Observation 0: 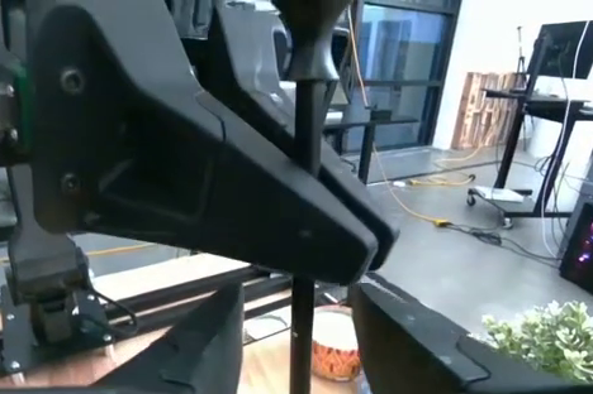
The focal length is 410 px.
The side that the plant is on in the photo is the right.
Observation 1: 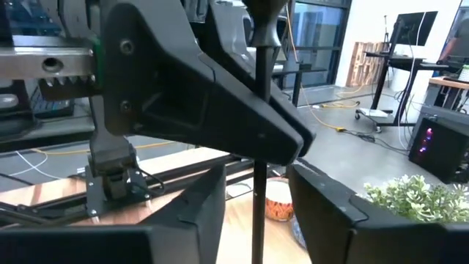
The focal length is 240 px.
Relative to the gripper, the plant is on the right.
